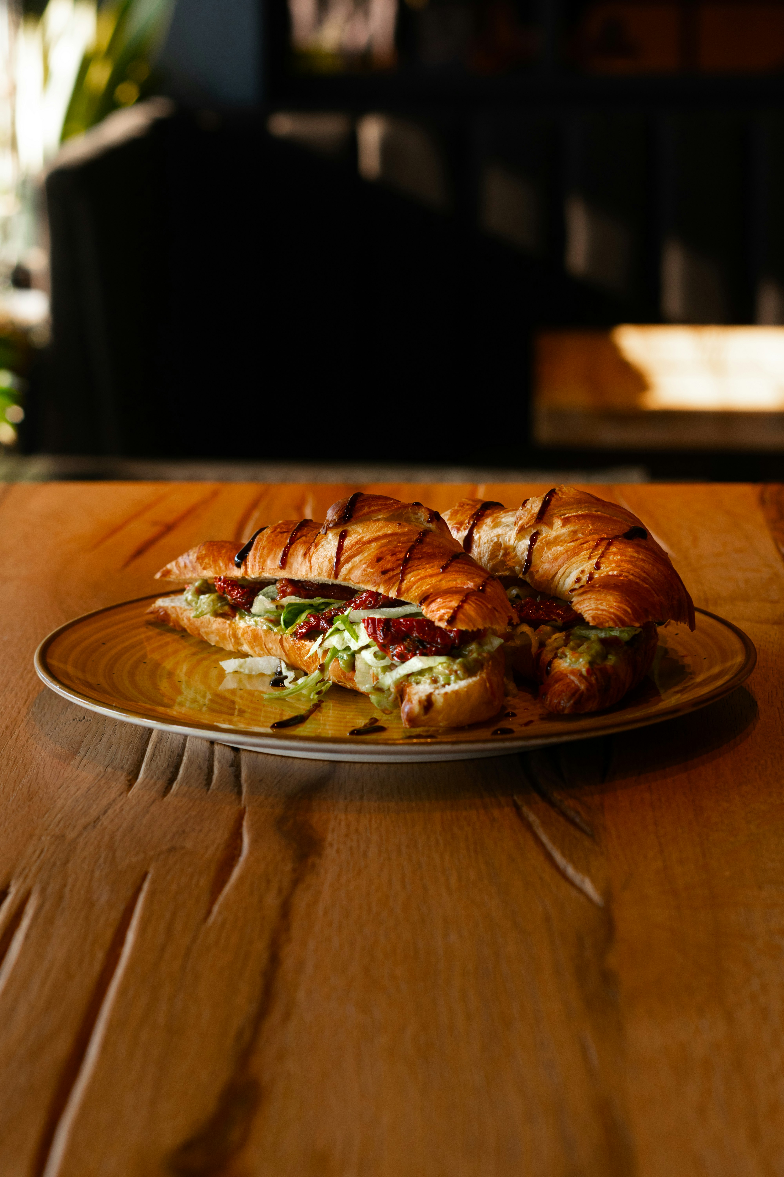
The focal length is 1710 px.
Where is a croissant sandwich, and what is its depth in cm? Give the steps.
Position in the image: (354, 610)
Opposite edges: (160, 571), (502, 641)
Size in the image = √((502 − 160)² + (641 − 571)²) = 349 px
Actual size ≈ 14.6 cm
Depth = focal length × actual size / size in the image = 1710 × 14.6 / 349 = 71.5 cm
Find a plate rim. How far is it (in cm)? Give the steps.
Position in the image: (380, 746)
Opposite edges: (39, 676), (744, 681)
Size in the image = √((744 − 39)² + (681 − 676)²) = 705 px
Actual size ≈ 25.2 cm
Depth = focal length × actual size / size in the image = 1710 × 25.2 / 705 = 61.1 cm
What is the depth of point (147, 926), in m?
0.549
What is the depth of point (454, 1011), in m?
0.513
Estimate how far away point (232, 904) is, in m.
0.559
